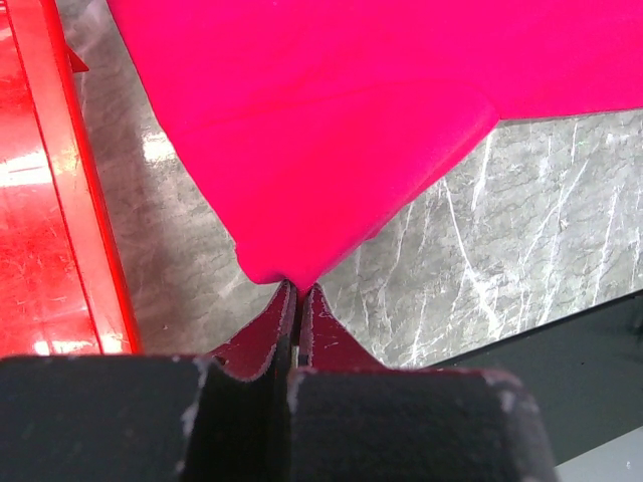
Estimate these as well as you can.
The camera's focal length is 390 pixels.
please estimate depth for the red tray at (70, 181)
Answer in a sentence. From the lens, the red tray at (70, 181) is about 149 millimeters away.
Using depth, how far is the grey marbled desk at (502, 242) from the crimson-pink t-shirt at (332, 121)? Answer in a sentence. The actual distance between the grey marbled desk at (502, 242) and the crimson-pink t-shirt at (332, 121) is close to 162 millimeters.
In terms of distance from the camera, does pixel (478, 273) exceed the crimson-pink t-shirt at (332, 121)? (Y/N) Y
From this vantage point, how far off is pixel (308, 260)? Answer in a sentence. The picture puts pixel (308, 260) at a depth of 177 millimeters.
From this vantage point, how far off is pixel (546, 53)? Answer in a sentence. Measured from the camera, pixel (546, 53) is 251 millimeters away.
